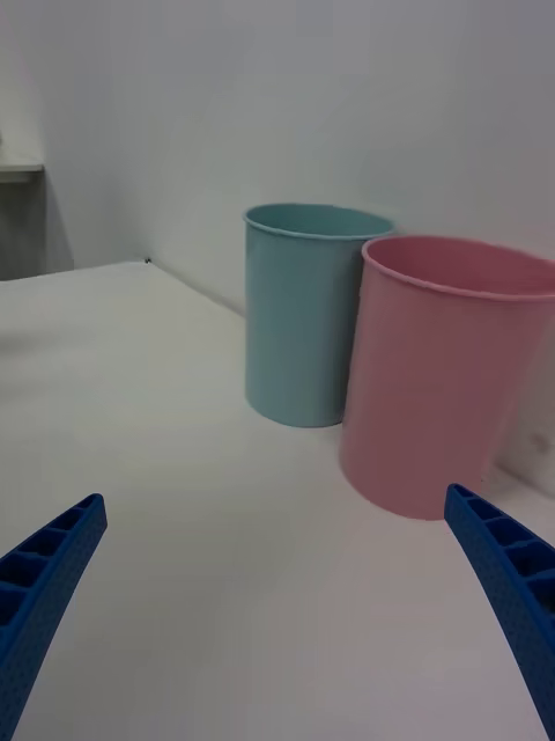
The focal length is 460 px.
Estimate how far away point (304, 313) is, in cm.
45.7
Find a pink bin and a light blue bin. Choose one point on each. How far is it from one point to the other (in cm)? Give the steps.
Pink bin: pixel (433, 371), depth ≈ 34.6 cm
Light blue bin: pixel (298, 325), depth ≈ 46.5 cm
Offset in the image plane ≈ 10.6 cm
Depth offset = 46.5 − 34.6 = 11.9 cm
Distance = √(offset in the image plane² + depth offset²) = √(10.6² + 11.9²) = 15.9 cm
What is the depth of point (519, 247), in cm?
41.6
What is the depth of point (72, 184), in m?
1.330
